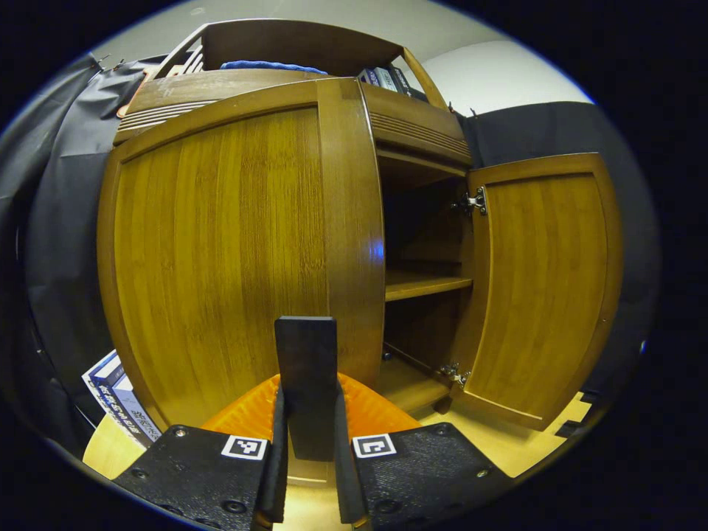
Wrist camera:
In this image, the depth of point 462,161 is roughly 13.1 inches.
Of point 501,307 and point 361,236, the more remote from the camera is point 501,307.
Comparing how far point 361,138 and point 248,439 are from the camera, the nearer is point 248,439.
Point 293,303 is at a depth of 6.1 inches.
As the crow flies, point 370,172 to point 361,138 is 1.3 inches.
